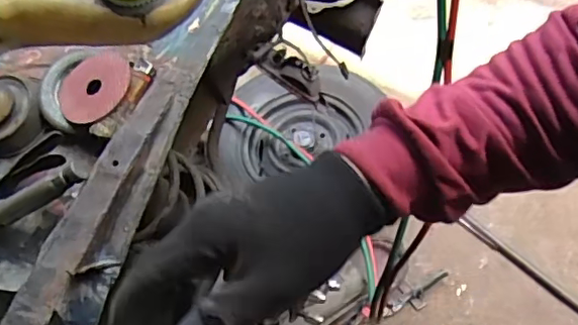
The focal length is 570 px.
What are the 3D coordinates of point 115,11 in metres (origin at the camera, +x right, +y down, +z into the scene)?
(-0.164, -0.141, 0.577)

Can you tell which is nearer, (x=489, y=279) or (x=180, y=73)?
(x=180, y=73)

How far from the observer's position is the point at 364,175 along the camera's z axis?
338mm

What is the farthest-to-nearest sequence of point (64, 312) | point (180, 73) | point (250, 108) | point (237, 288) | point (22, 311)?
1. point (250, 108)
2. point (180, 73)
3. point (64, 312)
4. point (22, 311)
5. point (237, 288)

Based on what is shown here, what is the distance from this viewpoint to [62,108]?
0.514 metres

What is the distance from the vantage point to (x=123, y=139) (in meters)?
0.491

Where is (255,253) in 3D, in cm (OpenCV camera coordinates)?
(-1.9, 5.3, 32.4)

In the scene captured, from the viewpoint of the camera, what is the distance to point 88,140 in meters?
0.509

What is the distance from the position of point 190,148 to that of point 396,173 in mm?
782

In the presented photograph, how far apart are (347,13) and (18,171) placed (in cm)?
76.5

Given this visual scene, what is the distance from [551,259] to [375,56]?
0.945m

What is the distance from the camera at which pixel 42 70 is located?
1.844ft

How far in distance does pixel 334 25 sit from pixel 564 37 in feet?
2.617

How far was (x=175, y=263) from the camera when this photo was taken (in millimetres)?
331

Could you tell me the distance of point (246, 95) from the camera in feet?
5.267

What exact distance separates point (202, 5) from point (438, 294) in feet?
3.640

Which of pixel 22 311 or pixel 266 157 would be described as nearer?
pixel 22 311

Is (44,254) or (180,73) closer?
(44,254)

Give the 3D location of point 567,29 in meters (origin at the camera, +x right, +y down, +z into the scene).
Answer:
(0.175, -0.082, 0.357)

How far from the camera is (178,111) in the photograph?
0.512m

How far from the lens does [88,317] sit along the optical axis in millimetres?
467

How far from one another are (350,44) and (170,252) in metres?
0.873

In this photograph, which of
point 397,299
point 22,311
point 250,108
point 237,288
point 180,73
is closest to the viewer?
point 237,288
